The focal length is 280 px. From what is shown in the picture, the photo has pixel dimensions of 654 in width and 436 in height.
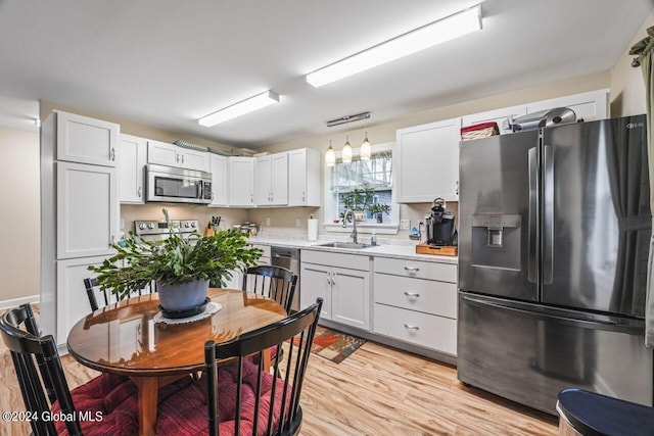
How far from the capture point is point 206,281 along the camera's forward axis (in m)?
1.41

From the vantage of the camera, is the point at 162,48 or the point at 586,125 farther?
the point at 162,48

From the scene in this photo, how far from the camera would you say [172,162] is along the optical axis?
141 inches

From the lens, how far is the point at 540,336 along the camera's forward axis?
1.75 meters

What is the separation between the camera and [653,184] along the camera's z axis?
1.41 meters

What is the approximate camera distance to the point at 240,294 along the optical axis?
181 cm

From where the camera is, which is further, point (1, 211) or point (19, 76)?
point (1, 211)

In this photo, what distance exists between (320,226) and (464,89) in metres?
2.34

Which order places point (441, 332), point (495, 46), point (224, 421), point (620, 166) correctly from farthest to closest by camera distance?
1. point (441, 332)
2. point (495, 46)
3. point (620, 166)
4. point (224, 421)

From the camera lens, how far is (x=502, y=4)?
1.60m

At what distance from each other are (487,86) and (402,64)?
941 millimetres

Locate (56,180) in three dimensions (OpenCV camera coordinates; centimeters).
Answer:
(-239, -33, 250)

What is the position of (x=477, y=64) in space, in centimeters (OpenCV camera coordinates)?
(117, -119, 219)

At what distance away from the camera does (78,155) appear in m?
2.62

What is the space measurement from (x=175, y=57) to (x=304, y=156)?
6.19ft

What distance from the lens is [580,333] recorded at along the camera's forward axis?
64.6 inches

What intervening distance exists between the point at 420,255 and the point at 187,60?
8.00 feet

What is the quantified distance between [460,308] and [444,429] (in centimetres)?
76

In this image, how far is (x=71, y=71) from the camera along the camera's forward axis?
230 cm

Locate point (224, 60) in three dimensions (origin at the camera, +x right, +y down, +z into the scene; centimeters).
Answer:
(-78, -120, 216)

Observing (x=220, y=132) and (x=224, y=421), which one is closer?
(x=224, y=421)

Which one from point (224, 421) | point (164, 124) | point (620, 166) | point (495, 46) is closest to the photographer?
point (224, 421)

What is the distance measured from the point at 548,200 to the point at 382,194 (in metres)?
1.93
